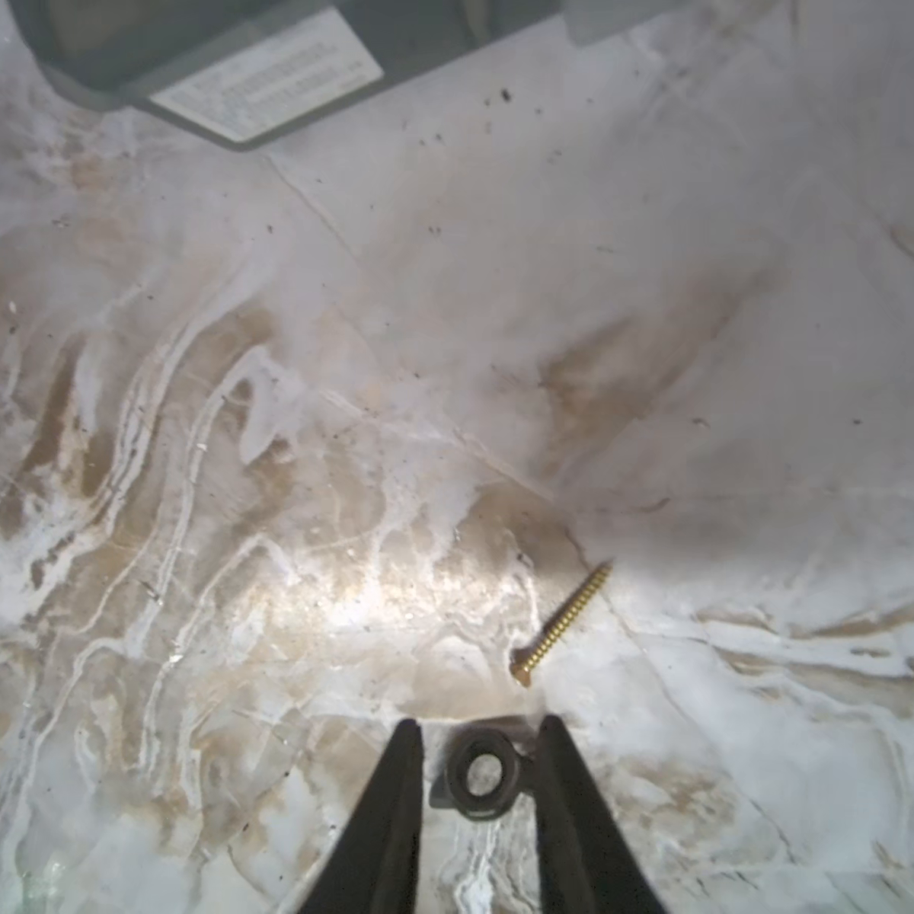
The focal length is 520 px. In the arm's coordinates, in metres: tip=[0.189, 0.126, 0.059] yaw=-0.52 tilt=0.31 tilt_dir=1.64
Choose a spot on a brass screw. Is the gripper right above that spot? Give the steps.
Brass screw: at (595, 579)
Going straight down, the gripper lands at: (507, 612)
Error right in the image ≈ 0.023 m
Error up in the image ≈ 0.011 m
Image right, in the arm's axes = (cos(yaw), sin(yaw)) = (cos(-0.52), sin(-0.52)) = (0.868, -0.497)
Image up, in the arm's axes = (-sin(yaw), cos(yaw)) = (0.497, 0.868)
Move = error right × image right + error up × image up = 0.023 × (0.868, -0.497) + 0.011 × (0.497, 0.868) = (0.025, -0.002) m
New position = tip + move = (0.189, 0.126) + (0.025, -0.002) = (0.214, 0.124) m
Length of the move = √(0.025² + (-0.002)²) = 0.025 m
Lined up (within 0.02 m)? 0.025 ≥ 0.02, so no
